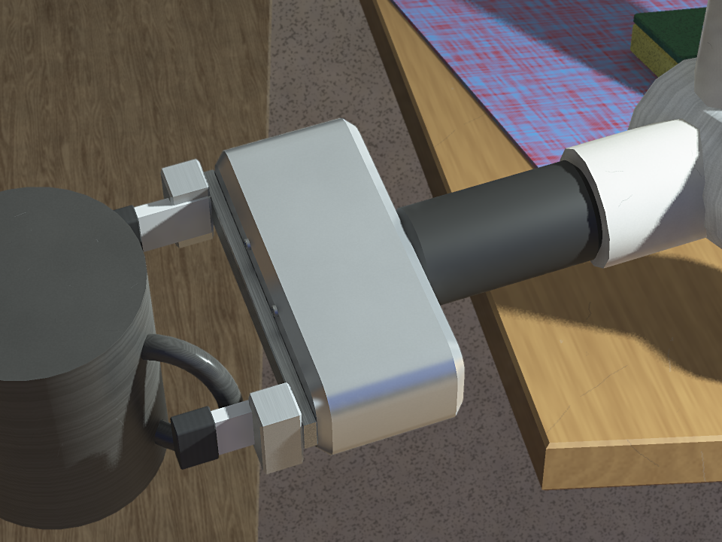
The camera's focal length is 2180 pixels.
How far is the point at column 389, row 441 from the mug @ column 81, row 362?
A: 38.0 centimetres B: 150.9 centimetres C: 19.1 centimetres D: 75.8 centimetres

B: 150.9 centimetres

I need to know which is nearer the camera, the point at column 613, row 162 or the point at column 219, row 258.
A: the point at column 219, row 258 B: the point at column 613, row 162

B: the point at column 613, row 162

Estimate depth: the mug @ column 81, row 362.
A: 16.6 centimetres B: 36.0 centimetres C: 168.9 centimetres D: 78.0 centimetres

D: 78.0 centimetres

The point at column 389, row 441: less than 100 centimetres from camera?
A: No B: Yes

A: No

